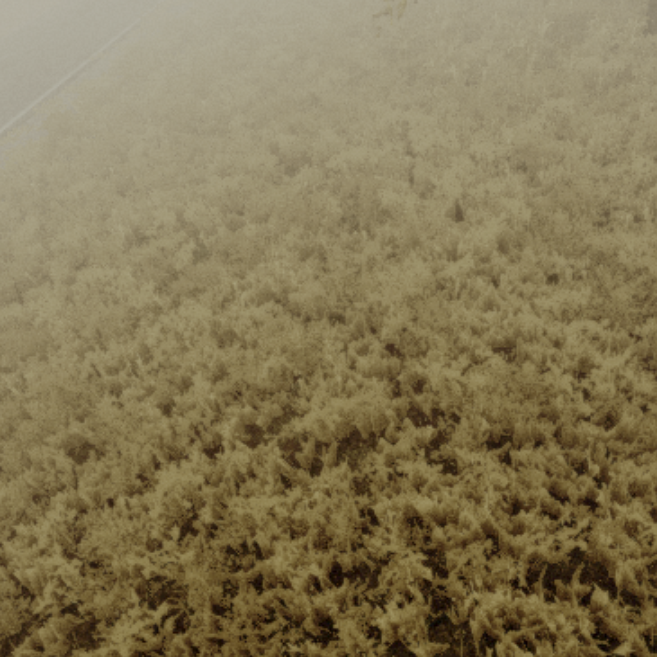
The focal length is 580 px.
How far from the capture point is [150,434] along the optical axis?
617cm

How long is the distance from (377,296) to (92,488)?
12.1 ft

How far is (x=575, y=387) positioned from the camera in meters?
5.60

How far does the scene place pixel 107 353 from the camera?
7112mm

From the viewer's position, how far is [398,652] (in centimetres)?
485

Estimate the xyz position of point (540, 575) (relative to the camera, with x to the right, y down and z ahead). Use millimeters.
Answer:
(1552, 1806, 4802)

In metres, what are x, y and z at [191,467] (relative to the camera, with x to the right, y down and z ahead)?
(-1.40, 1.36, 5.86)

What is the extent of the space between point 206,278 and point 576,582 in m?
5.32

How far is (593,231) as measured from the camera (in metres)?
7.33

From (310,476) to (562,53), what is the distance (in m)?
8.10

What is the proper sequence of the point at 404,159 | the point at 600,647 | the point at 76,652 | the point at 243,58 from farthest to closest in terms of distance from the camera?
the point at 243,58, the point at 404,159, the point at 76,652, the point at 600,647

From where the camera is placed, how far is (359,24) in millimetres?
13462

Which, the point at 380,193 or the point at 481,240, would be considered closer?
the point at 481,240

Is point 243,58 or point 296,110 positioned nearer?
point 296,110

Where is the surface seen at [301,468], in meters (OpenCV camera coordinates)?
(-0.29, 1.32, 5.78)

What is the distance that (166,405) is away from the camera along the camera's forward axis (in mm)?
6876

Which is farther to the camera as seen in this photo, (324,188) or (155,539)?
(324,188)

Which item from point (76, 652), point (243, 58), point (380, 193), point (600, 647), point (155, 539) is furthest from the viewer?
point (243, 58)

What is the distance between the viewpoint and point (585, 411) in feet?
17.6

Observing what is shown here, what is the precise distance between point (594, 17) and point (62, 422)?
11.8 m

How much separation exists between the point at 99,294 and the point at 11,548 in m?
3.79

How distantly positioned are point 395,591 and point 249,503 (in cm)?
144

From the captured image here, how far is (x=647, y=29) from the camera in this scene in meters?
10.1
